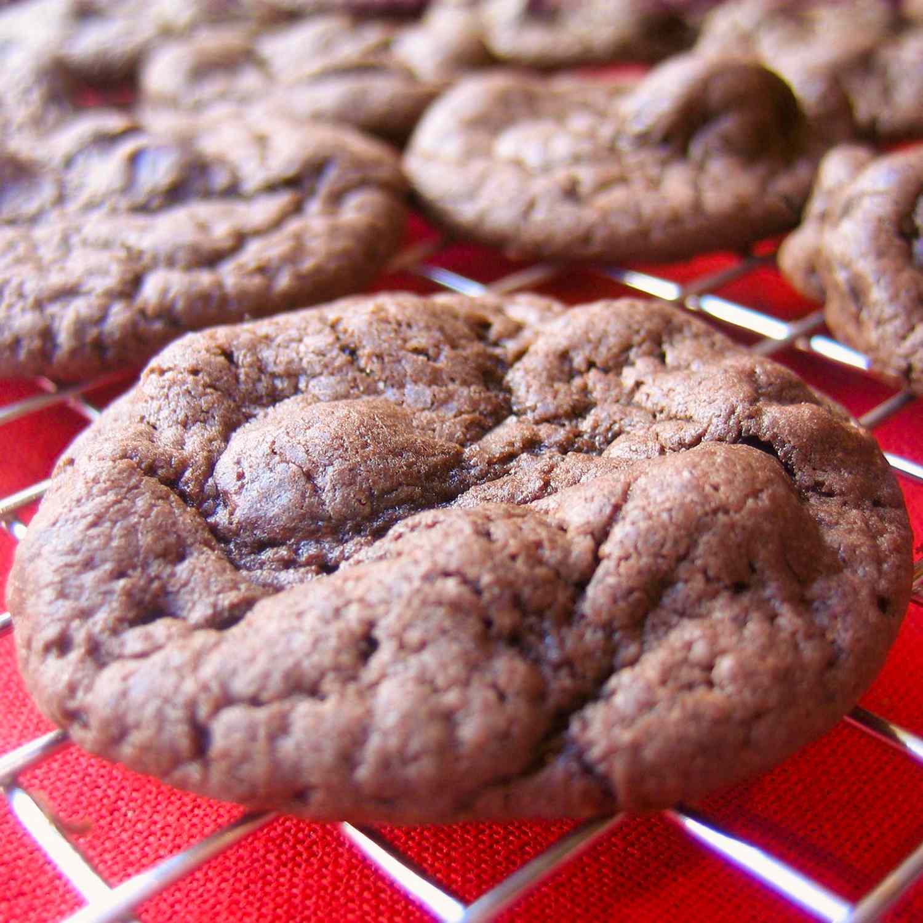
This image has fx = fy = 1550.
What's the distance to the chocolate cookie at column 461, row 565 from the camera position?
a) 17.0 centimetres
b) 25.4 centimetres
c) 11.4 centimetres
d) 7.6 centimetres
c)
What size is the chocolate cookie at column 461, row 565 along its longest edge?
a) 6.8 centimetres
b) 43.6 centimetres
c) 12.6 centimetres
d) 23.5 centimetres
a)
